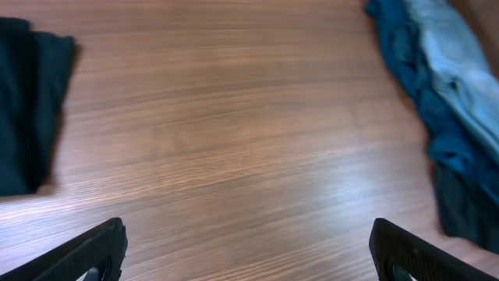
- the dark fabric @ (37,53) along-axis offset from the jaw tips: 31.2 cm
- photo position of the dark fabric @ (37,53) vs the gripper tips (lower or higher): higher
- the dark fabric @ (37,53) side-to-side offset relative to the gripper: 31.0 cm to the left
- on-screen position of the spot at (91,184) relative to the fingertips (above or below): above
